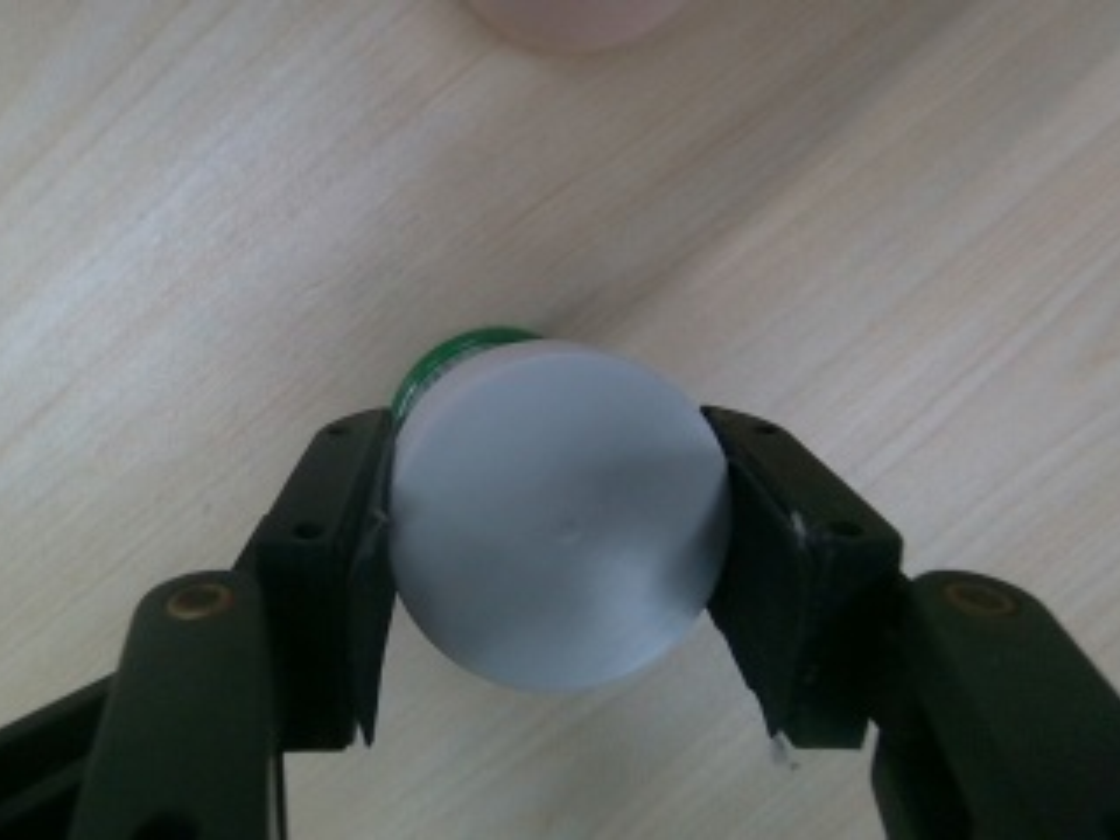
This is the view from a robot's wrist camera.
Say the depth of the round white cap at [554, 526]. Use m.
About 0.087 m.
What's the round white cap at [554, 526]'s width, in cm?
Around 3.9 cm across.
